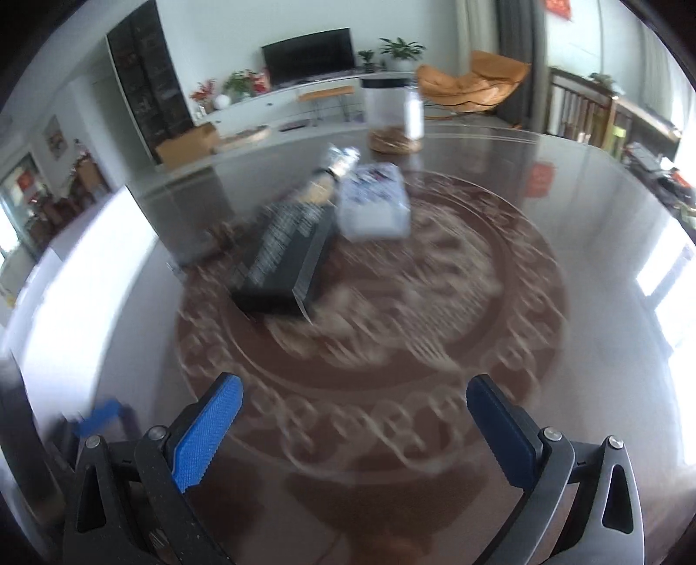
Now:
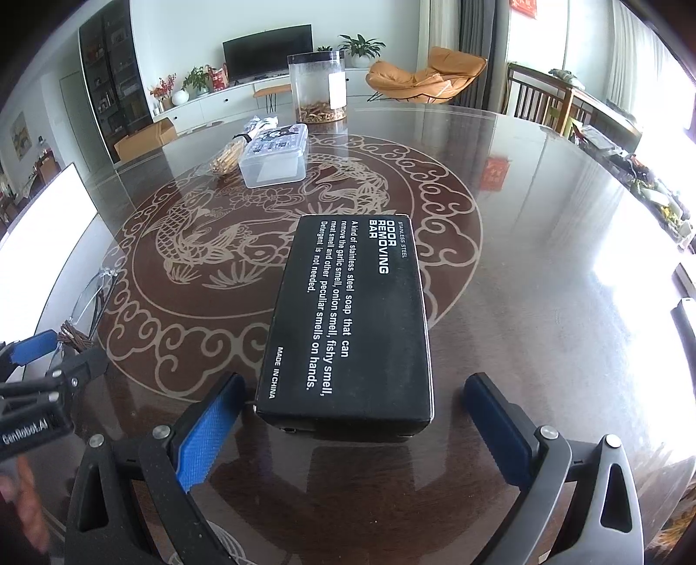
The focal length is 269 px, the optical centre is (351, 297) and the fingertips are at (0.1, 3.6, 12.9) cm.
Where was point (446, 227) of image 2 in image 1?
[544, 304]
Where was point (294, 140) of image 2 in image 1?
[395, 191]
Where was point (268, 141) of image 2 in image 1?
[364, 187]
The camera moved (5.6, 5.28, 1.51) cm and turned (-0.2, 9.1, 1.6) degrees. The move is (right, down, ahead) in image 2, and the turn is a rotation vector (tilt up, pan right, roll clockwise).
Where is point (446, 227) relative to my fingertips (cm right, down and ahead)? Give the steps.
Same point in image 1: (544, 304)
Lens distortion: significant, but it mostly cancels in the depth
With the camera's turn undone = (544, 304) rotated by (0.2, -9.1, -1.6) degrees = (486, 298)
Shift in y = 298 - 227 = 71 px
Pixels from centre = 298 - 297 = 1 px
Depth = (focal length · move down - pixels from centre · move ahead) / shift = (269 · 5.28 - 1 · 1.51) / 71 = (1420.32 - 1.51) / 71 = 1418.81 / 71 = 20.0 cm
Right of the camera ≈ 7.5 cm
Down from the camera ≈ -5.5 cm
Offset = (right, down, depth) - fingertips = (7.5, -5.5, 20.0) - (0.1, 3.6, 12.9) = (7.4, -9.1, 7.1) cm
Between the fingers? no
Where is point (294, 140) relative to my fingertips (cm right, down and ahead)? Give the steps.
Same point in image 1: (395, 191)
Lens distortion: too large to triangulate
Depth by eye ≈ 22.8 cm
Right of the camera ≈ -5.6 cm
Down from the camera ≈ -15.5 cm
Offset = (right, down, depth) - fingertips = (-5.6, -15.5, 22.8) - (0.1, 3.6, 12.9) = (-5.7, -19.1, 9.9) cm
Between the fingers? no
